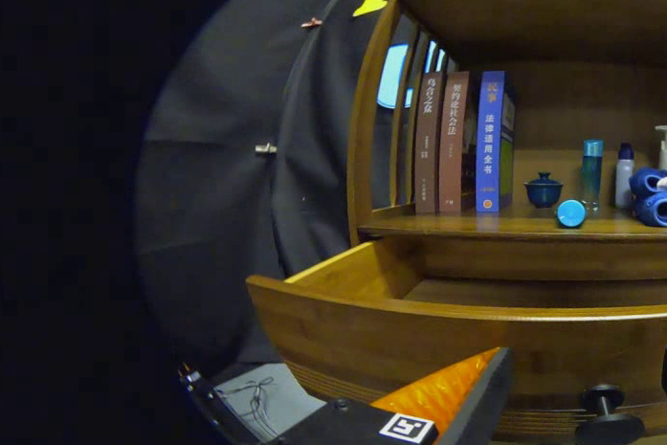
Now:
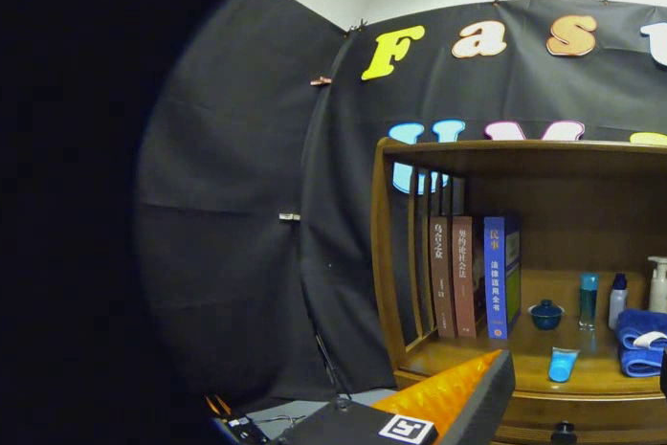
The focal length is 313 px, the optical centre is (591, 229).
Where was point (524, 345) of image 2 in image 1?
[519, 214]
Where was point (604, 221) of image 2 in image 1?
[604, 102]
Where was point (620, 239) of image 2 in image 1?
[621, 117]
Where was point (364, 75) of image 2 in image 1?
[356, 12]
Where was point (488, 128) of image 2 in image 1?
hidden
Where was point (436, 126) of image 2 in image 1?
hidden
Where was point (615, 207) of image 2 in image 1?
[616, 88]
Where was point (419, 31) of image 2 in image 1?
out of view
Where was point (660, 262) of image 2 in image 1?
out of view
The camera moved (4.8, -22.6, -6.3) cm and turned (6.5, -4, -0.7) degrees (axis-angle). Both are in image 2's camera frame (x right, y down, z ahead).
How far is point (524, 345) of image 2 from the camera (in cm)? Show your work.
Match in image 1: (519, 214)
Lens distortion: too large to triangulate
Depth ≈ 54.5 cm
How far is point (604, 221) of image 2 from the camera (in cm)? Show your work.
Match in image 1: (604, 102)
Lens distortion: too large to triangulate
Depth ≈ 73.1 cm
